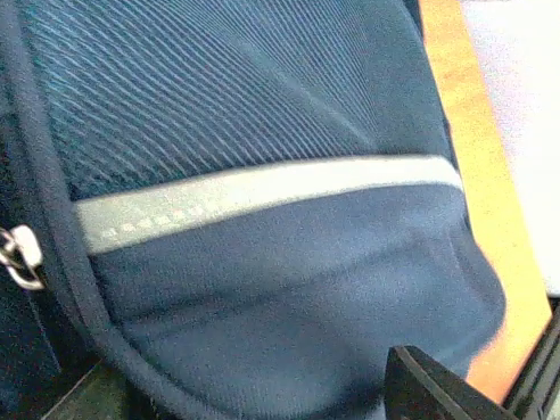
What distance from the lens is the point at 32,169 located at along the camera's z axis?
0.278 ft

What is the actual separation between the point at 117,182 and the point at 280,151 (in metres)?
0.043

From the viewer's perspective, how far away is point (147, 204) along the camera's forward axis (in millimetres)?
94

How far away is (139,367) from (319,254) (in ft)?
0.173

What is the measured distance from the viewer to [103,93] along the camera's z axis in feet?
0.310

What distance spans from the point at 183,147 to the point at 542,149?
1.997 feet

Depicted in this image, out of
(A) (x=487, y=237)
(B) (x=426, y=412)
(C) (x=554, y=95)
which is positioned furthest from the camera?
(C) (x=554, y=95)

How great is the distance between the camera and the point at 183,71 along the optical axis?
0.107 meters

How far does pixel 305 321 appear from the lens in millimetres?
111

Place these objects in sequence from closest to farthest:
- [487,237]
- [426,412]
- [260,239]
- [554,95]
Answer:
[426,412], [260,239], [487,237], [554,95]

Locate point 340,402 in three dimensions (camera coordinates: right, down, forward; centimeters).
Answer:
(1.4, 4.6, 10.6)

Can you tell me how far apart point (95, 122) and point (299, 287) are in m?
0.061

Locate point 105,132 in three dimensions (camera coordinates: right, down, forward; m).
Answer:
(-0.037, -0.016, 0.093)

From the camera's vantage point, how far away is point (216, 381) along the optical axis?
0.300 ft

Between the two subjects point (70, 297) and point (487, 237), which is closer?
point (70, 297)

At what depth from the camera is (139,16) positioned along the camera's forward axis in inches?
4.20

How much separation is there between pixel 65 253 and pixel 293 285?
0.053 metres

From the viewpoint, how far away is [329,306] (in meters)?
0.115

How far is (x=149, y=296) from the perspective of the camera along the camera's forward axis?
0.295 feet

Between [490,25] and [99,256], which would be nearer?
[99,256]

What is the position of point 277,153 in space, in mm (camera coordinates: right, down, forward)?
(-1, -15, 115)

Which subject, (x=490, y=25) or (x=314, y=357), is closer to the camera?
(x=314, y=357)
